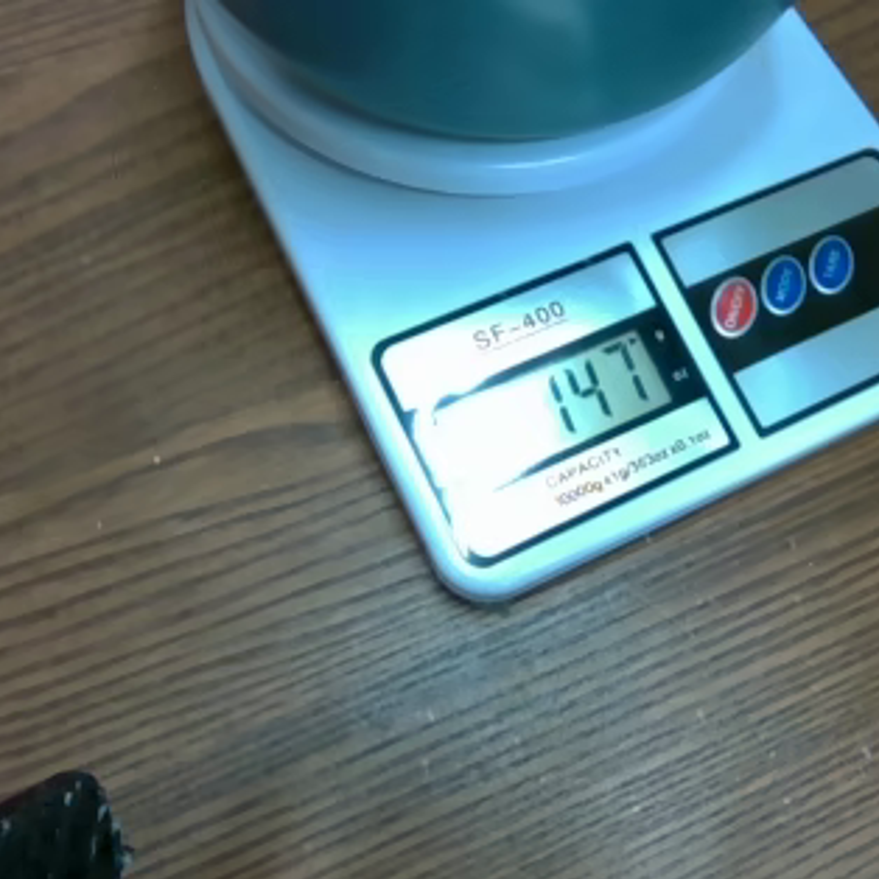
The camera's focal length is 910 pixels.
<question>What does the display measure across?</question>
<answer>2.0 cm.</answer>
<question>I'm curious how long the display is.</question>
<answer>5.6 cm.</answer>
<question>Distance of the display from the lens?</question>
<answer>20.4 cm.</answer>
